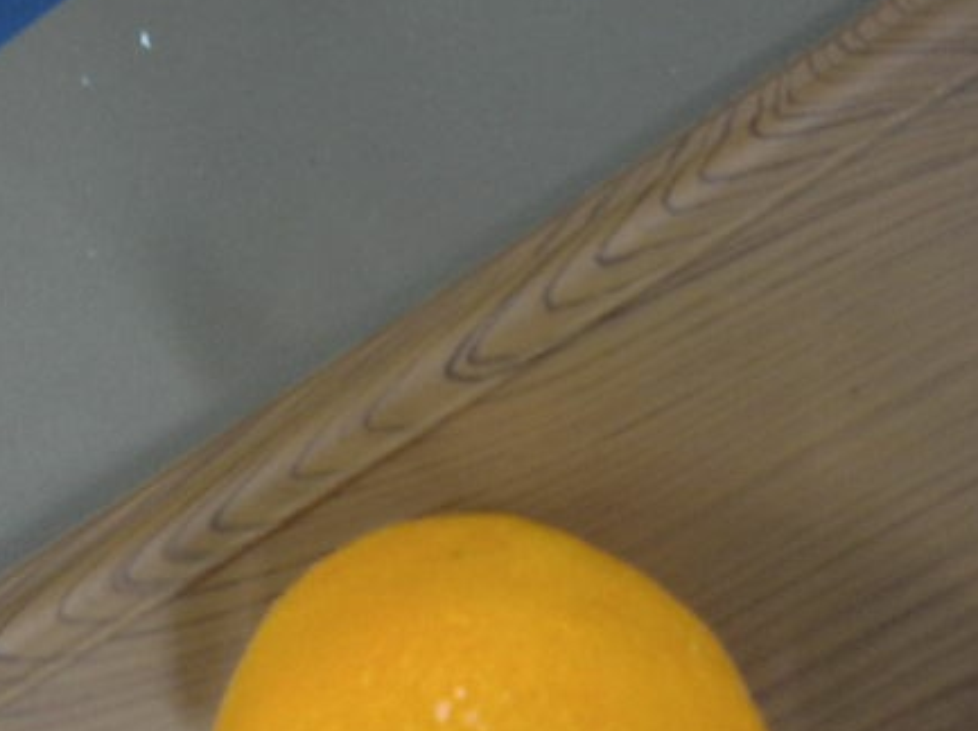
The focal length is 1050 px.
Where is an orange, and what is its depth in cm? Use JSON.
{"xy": [473, 653], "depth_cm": 11.2}
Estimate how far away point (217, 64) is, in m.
0.17
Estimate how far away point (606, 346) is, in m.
0.15
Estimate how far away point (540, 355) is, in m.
0.15
